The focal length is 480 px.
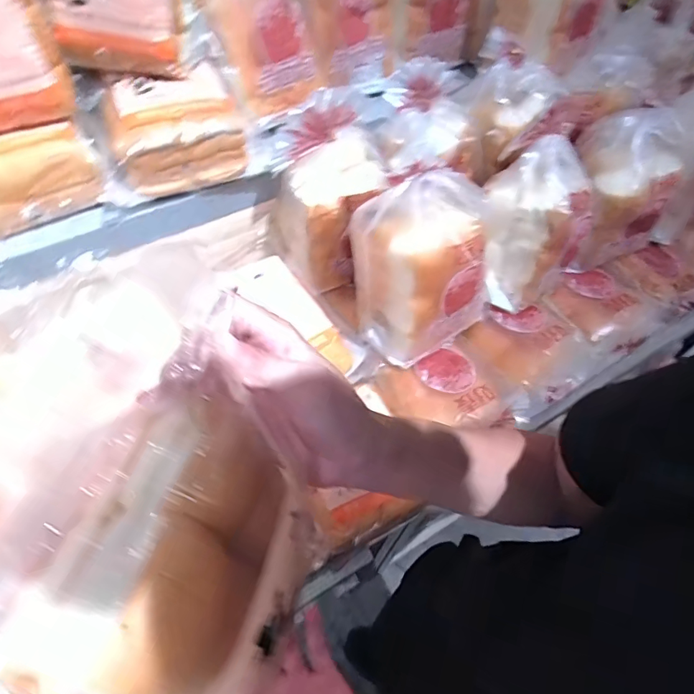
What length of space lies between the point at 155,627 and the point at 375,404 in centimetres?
42.3

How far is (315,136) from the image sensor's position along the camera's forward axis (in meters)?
0.545

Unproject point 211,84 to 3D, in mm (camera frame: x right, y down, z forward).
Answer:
(-154, -300, 533)

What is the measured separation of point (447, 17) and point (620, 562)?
0.703 meters

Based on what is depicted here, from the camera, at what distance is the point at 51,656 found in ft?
0.640

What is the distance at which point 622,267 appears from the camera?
29.27 inches

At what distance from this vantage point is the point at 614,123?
0.590 meters

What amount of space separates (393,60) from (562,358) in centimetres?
47.2

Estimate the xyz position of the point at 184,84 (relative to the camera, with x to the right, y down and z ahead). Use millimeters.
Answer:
(-179, -289, 514)

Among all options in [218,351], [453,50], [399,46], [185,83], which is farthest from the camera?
[453,50]

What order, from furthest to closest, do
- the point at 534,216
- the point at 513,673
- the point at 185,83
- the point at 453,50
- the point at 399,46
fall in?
the point at 453,50
the point at 399,46
the point at 534,216
the point at 185,83
the point at 513,673

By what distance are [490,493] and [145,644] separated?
26.4cm

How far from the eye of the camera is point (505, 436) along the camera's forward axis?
15.51 inches

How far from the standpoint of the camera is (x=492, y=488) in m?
0.374

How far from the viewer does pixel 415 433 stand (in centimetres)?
32.1

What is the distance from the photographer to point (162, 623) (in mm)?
201

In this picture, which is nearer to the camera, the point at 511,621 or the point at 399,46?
the point at 511,621

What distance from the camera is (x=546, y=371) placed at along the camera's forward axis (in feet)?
2.014

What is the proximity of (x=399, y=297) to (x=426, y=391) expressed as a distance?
0.413 feet

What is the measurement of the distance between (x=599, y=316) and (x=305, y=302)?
0.418m

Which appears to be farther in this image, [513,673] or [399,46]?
[399,46]

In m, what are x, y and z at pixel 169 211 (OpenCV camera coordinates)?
(-0.218, -0.168, 0.579)

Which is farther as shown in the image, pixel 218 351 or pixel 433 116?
pixel 433 116
